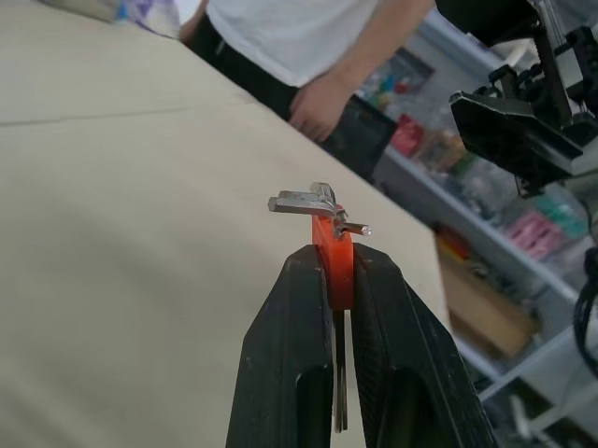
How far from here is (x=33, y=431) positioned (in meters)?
0.12

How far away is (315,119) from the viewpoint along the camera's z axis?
70.4cm

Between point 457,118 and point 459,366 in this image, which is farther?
point 457,118

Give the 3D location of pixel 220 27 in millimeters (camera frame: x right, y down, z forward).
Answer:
(-161, -407, 744)

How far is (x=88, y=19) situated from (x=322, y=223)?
1.779 feet

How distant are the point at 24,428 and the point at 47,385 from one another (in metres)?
0.02

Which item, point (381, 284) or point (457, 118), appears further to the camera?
point (457, 118)

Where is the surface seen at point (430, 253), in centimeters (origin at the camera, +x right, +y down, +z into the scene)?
(21.6, 4.3, 61.4)

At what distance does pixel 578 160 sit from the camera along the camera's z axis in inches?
5.99

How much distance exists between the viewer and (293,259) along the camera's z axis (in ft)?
0.27

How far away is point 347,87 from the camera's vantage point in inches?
27.28

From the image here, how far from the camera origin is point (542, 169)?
0.511ft

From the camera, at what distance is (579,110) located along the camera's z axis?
0.15 m

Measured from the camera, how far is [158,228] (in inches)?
9.54

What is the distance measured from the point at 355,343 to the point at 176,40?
746 millimetres

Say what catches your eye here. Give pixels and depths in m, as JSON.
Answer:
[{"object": "thin grey key", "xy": [301, 201], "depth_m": 0.095}, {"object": "holder", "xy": [331, 265], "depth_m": 0.086}]

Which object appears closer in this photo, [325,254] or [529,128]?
[325,254]

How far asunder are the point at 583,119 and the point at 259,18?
0.70m
